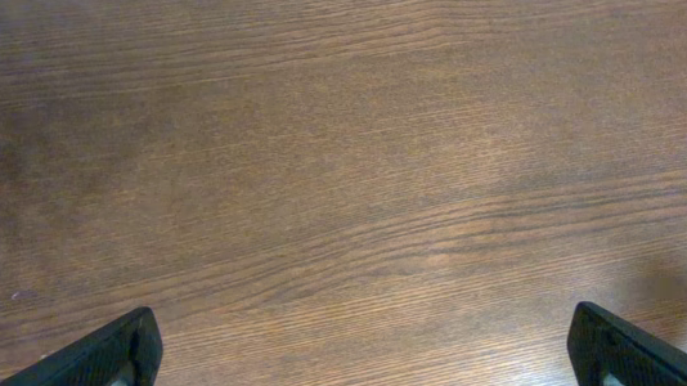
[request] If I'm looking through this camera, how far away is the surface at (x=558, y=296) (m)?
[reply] Looks like 0.296 m.
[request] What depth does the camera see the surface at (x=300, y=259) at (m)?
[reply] I'd say 0.297 m.
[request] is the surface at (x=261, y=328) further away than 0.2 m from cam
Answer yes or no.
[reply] yes
